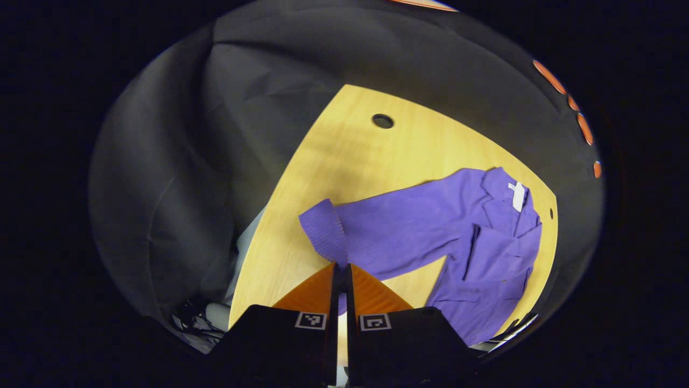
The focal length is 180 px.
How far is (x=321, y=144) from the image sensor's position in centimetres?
34.3

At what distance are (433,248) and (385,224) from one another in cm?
10.6

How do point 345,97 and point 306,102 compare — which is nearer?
point 345,97

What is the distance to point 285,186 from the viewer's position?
30.6cm

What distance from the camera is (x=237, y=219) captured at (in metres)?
0.900

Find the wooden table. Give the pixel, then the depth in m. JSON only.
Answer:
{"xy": [350, 161], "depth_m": 0.330}

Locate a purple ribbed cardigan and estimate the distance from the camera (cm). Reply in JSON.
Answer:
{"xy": [484, 253], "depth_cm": 26.1}

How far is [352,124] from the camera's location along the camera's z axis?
1.204ft

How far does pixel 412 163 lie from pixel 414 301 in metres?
0.311

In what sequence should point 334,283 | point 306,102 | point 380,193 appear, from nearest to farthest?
1. point 334,283
2. point 380,193
3. point 306,102

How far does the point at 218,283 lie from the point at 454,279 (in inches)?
37.58

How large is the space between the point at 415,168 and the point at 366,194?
0.129 m

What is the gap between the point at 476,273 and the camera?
251 millimetres

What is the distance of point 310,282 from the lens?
0.107 m

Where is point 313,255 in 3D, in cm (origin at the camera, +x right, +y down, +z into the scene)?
(-5.0, 10.6, 26.3)

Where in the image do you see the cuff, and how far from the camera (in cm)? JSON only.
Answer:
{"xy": [323, 226], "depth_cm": 16.6}

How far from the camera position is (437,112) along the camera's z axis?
1.339 feet

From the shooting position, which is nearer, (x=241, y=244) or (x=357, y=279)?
(x=357, y=279)

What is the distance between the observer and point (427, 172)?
33.0 cm

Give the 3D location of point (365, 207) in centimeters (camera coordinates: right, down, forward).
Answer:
(3.7, 2.0, 29.1)
